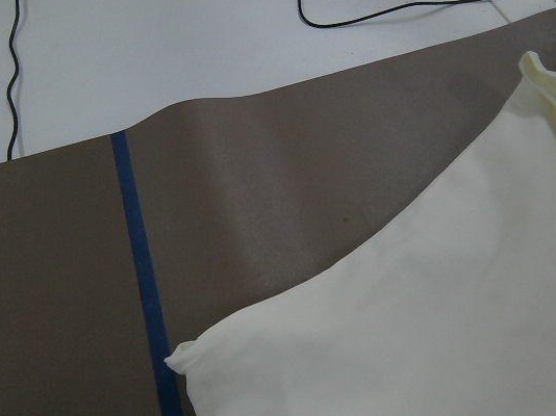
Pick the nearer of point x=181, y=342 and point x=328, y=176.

point x=181, y=342

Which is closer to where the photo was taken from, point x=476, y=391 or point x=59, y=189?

point x=476, y=391

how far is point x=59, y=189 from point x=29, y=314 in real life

83 millimeters

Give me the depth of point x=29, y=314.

270 millimeters

